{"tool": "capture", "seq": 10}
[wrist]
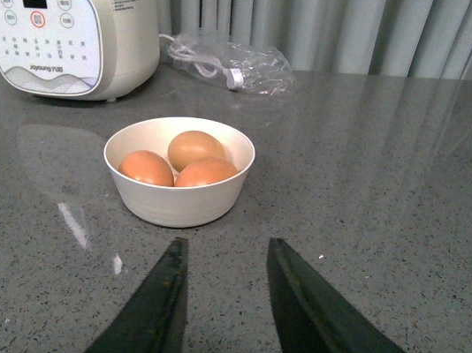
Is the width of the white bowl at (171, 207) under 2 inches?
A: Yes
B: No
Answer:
B
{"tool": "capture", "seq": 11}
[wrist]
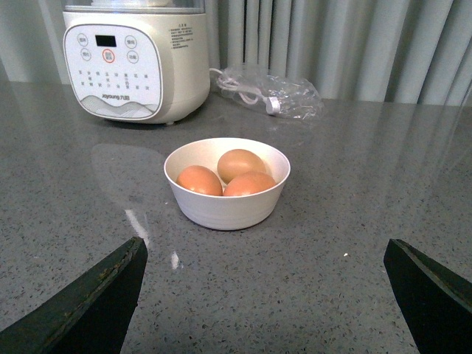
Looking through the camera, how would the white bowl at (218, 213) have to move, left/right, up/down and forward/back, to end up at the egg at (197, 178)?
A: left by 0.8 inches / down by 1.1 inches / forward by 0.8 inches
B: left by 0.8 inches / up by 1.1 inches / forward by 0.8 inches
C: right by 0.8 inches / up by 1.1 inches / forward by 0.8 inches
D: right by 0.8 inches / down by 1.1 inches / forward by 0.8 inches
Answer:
B
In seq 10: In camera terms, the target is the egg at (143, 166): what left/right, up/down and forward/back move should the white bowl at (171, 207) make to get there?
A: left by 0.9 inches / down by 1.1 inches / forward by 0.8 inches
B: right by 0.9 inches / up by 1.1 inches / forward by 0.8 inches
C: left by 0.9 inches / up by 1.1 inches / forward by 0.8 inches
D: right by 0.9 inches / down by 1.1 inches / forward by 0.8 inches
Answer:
C
